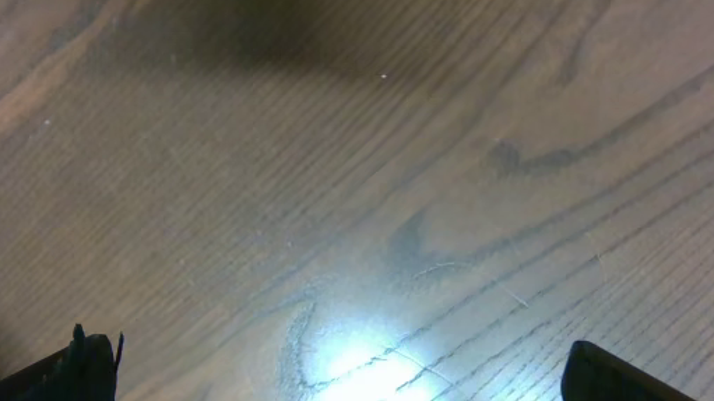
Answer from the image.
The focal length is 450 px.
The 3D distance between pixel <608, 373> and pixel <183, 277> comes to 22 centimeters.
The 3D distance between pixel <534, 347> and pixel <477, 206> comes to 9 centimeters.
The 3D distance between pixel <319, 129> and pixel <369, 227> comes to 6 centimeters.
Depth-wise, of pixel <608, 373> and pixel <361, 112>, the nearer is pixel <608, 373>.
